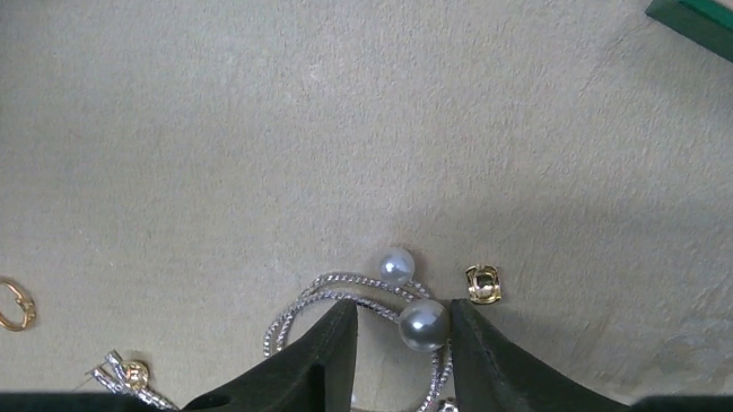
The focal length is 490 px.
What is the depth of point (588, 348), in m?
0.148
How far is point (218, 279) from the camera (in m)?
0.166
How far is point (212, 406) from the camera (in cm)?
7.3
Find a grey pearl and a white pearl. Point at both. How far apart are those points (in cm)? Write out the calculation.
Grey pearl: at (425, 324), depth ≈ 15.1 cm
White pearl: at (396, 263), depth ≈ 14.7 cm
Offset across the image ≈ 2.1 cm
Depth offset = 15.1 - 14.7 = 0.4 cm
Total distance = √(offset across the image² + depth offset²) = √(2.1² + 0.4²) = 2.1 cm
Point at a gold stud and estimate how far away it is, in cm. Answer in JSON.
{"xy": [483, 283], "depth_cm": 14.7}
